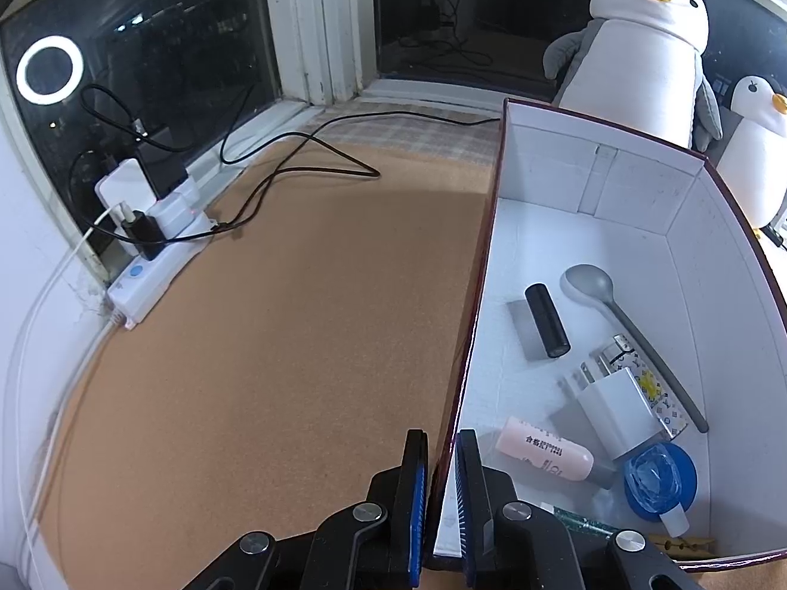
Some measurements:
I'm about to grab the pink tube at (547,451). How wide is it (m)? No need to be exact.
Approximately 0.02m.
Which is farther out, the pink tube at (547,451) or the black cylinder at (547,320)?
The black cylinder.
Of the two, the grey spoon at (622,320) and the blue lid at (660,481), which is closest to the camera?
The blue lid.
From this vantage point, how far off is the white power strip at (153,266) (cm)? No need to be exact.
Approximately 25cm.
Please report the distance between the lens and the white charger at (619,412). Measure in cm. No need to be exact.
Approximately 19cm.
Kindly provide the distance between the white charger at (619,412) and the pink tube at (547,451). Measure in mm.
Approximately 50mm.
